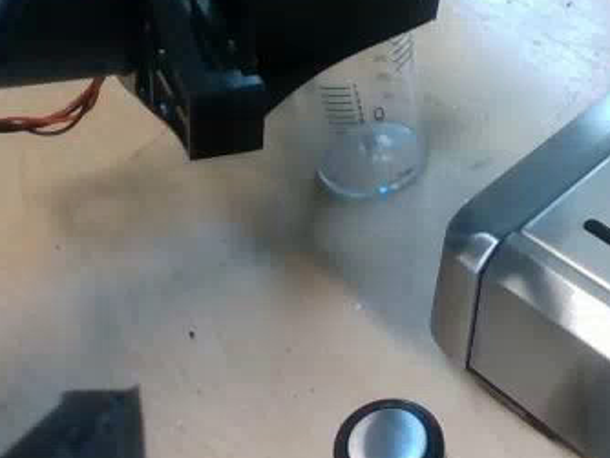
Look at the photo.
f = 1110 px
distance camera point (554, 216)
Somewhere near 299 millimetres.
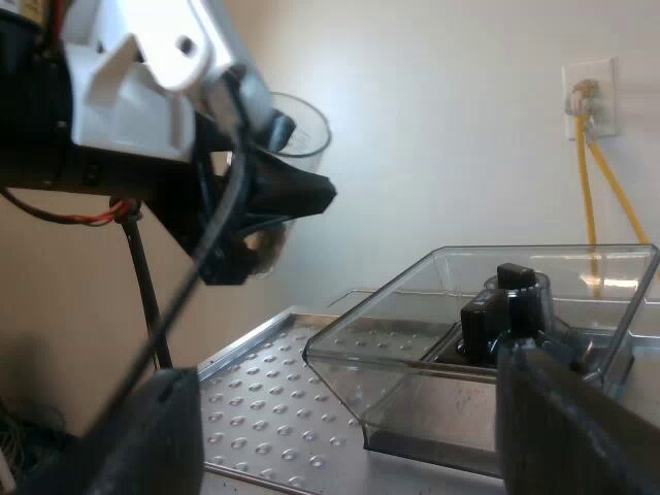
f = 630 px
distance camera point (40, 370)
Somewhere near 2391 millimetres.
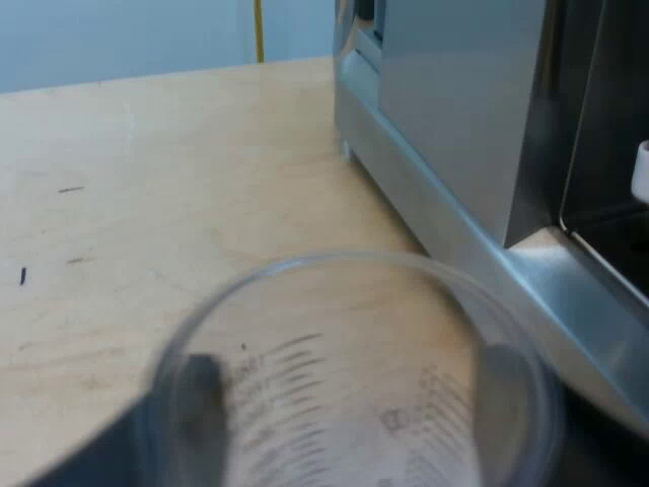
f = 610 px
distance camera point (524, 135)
Somewhere near 184 millimetres.
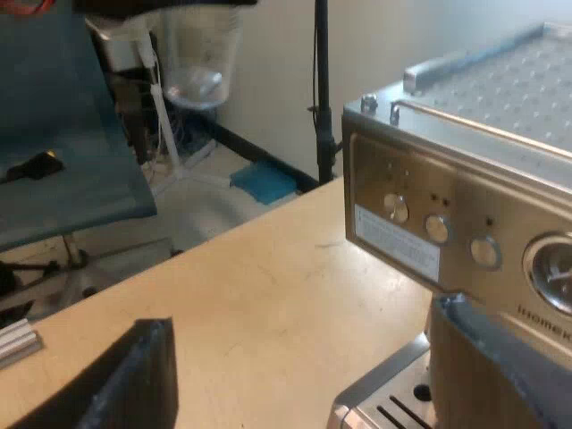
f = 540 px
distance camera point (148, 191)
Somewhere near 1439 millimetres.
